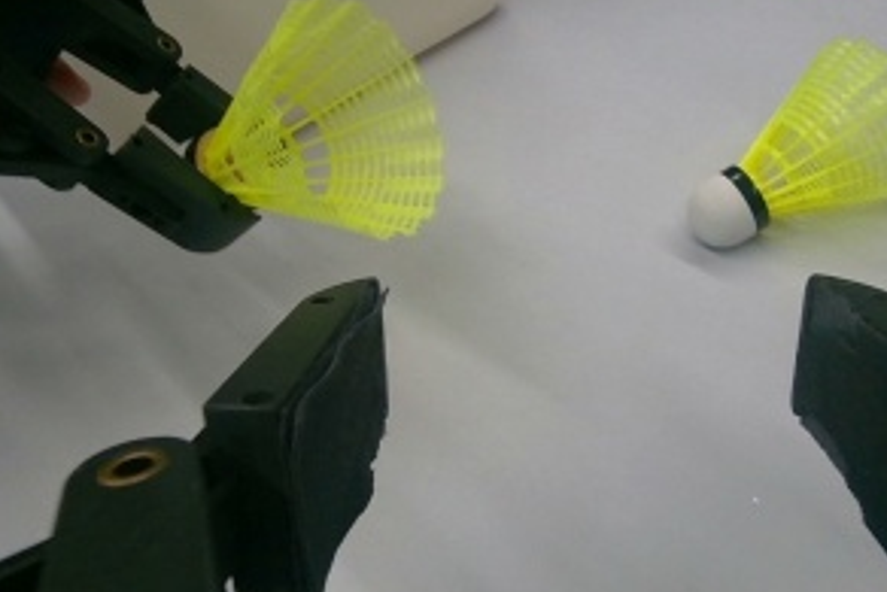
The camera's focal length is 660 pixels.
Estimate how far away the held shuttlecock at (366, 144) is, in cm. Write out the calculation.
True size ≈ 6.2 cm
Opposite edges: (250, 69), (438, 191)
Size in the image = √((438 - 250)² + (191 - 69)²) = 224 px
Distance = focal length × true size / size in the image = 660 × 6.2 / 224 = 18.3 cm
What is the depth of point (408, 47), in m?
0.363
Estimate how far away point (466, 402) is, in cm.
21.7
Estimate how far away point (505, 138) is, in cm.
31.7
